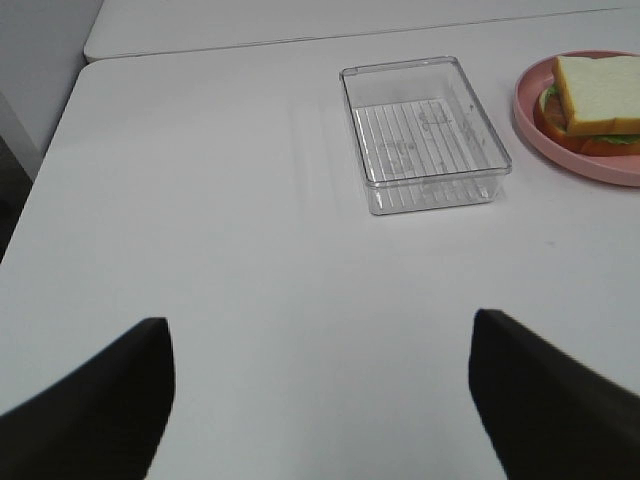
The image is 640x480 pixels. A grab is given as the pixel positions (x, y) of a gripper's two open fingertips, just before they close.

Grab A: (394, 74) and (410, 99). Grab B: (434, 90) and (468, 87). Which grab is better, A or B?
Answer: A

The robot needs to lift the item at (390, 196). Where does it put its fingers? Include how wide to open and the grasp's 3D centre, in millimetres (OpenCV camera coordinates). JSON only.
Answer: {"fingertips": [[443, 120], [490, 113]], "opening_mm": 52, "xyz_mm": [161, -109, 535]}

